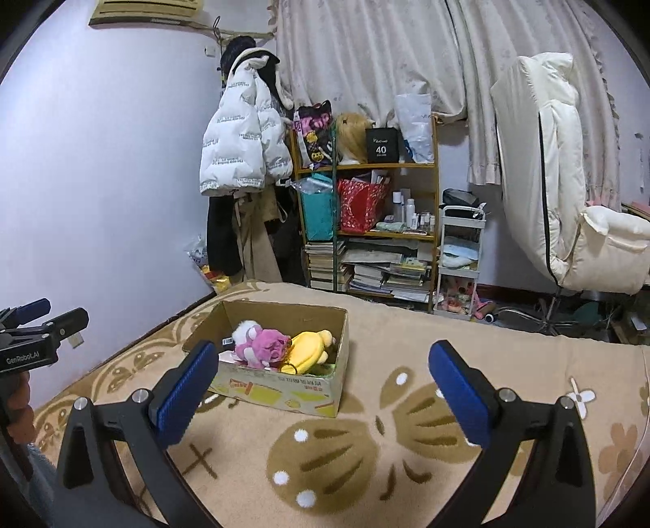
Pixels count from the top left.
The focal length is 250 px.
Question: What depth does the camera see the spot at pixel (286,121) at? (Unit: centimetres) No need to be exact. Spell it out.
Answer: One hundred ten centimetres

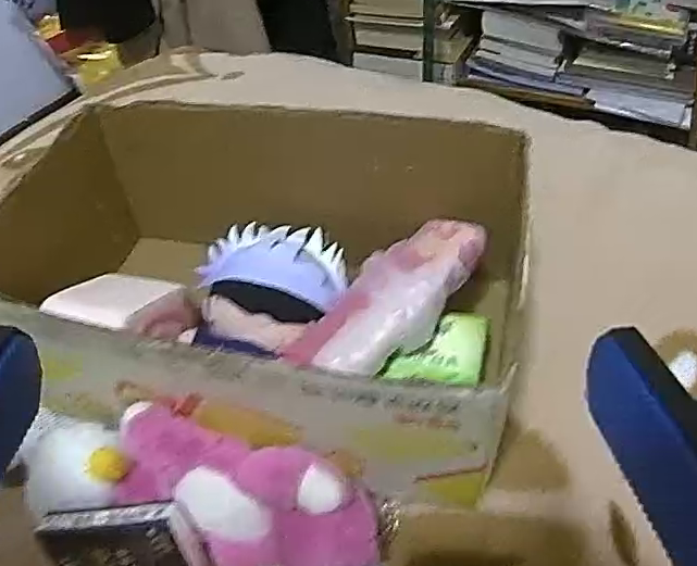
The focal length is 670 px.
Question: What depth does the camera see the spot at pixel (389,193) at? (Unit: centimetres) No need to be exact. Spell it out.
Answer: Thirty-five centimetres

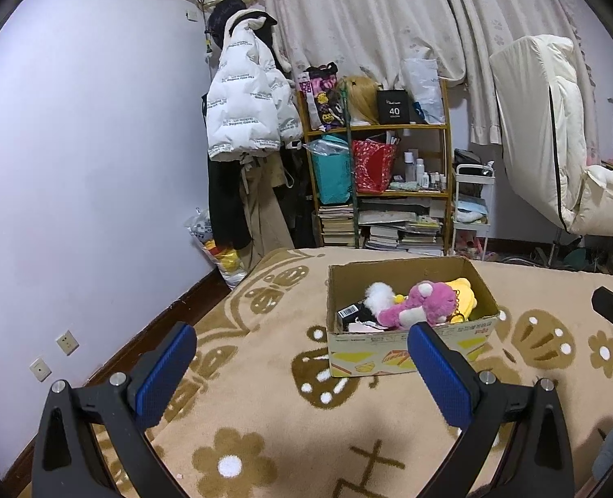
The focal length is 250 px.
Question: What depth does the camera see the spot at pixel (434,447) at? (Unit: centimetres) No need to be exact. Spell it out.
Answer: Twenty-one centimetres

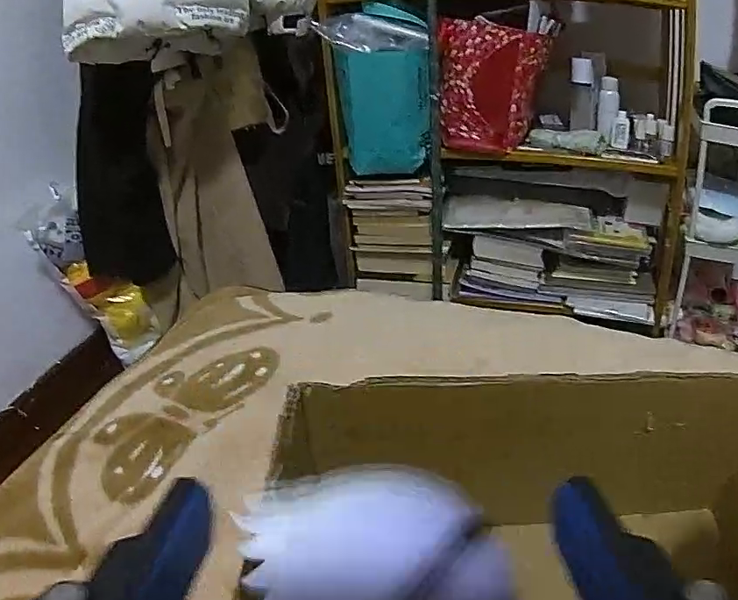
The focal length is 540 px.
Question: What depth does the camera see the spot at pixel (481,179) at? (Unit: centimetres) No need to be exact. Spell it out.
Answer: One hundred eight centimetres

